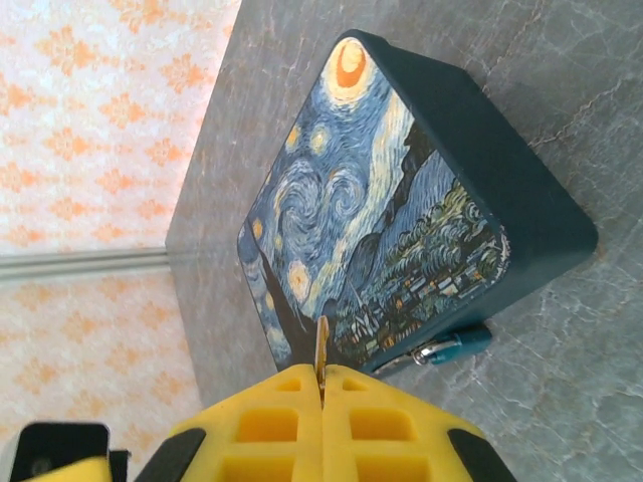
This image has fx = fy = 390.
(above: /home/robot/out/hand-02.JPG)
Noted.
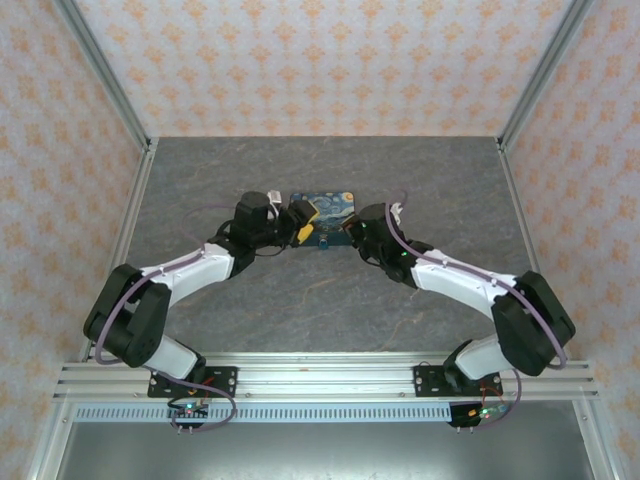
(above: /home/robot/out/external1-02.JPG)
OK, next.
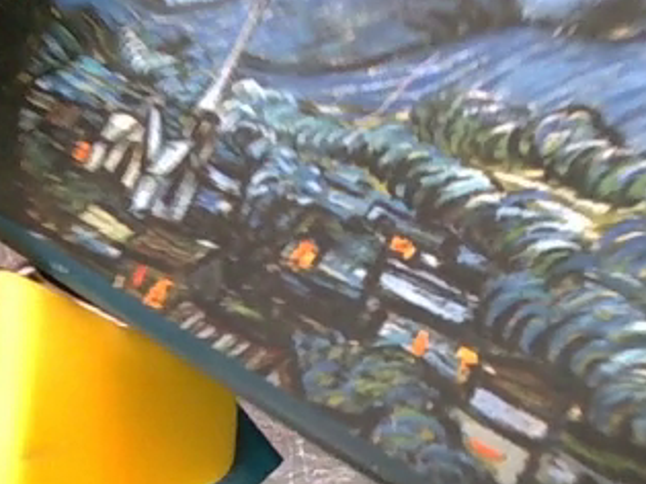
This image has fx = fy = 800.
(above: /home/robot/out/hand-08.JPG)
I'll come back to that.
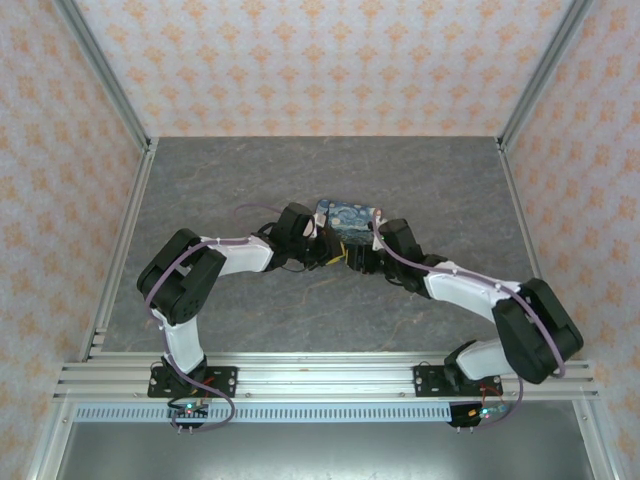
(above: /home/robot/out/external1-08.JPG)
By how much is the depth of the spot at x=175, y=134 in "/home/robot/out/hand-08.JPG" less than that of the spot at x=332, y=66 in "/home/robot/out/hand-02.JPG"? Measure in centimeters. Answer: 9.0 cm
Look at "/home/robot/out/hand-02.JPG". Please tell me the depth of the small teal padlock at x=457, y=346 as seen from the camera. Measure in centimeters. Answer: approx. 19.4 cm
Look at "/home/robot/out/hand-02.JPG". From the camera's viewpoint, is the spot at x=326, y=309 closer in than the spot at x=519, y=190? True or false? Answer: false
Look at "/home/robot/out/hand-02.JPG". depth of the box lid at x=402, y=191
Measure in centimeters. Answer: approx. 15.1 cm
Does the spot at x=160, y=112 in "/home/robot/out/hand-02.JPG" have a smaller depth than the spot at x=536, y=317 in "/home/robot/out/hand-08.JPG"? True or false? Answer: false
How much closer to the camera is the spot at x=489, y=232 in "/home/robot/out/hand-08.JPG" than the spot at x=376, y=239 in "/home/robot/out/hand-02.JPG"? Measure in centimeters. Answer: 9.5 cm
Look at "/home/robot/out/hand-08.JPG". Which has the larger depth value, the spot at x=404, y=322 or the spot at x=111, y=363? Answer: the spot at x=111, y=363
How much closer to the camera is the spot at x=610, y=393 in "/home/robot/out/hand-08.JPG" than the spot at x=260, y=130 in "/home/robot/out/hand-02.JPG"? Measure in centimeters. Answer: 34.5 cm
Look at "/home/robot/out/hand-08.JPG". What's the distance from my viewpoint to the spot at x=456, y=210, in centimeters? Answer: approx. 7.2 cm
